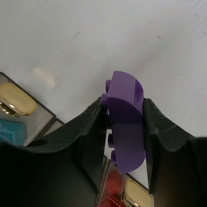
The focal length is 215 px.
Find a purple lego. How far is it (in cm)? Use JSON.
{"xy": [126, 119], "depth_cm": 12.5}
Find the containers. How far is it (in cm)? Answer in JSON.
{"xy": [16, 99], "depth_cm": 20.1}
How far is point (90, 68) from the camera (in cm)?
22.2
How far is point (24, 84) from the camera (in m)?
0.236
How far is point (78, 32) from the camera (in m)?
0.210
